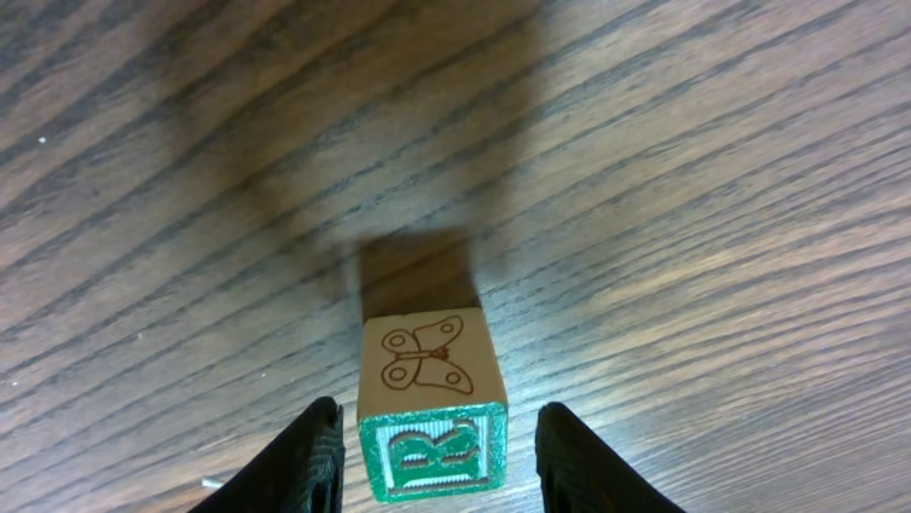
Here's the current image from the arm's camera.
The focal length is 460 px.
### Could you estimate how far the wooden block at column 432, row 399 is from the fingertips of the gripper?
0.3 inches

